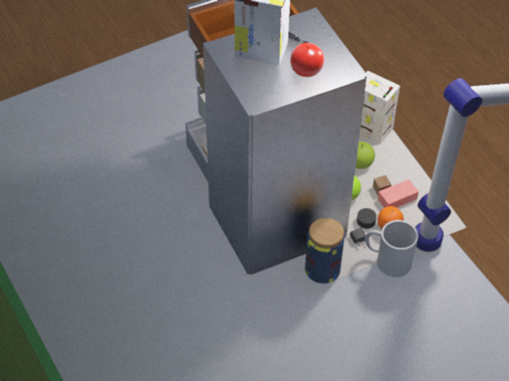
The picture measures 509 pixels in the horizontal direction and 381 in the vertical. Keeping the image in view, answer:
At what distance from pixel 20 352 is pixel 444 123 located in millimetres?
2159

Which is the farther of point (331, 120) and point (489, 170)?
point (489, 170)

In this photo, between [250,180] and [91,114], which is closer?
[250,180]

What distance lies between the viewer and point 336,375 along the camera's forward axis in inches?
92.93

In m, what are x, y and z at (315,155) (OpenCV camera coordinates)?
(0.128, -0.074, 2.285)

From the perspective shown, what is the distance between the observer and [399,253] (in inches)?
96.42

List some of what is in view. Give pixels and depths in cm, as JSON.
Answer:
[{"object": "cap", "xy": [366, 218], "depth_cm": 260.2}]

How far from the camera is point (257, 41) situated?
2150mm

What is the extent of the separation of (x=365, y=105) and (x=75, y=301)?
33.92 inches

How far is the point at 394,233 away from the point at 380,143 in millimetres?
337

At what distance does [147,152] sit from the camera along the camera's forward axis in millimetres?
2756

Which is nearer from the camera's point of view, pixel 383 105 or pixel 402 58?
pixel 383 105

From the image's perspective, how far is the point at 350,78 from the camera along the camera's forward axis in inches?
85.26

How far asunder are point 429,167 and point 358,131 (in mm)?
1540

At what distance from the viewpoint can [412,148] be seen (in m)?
3.841

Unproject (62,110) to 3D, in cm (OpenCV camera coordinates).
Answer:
(-50.3, -20.9, 284.4)

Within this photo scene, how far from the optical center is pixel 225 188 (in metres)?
2.447

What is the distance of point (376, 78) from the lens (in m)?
2.700
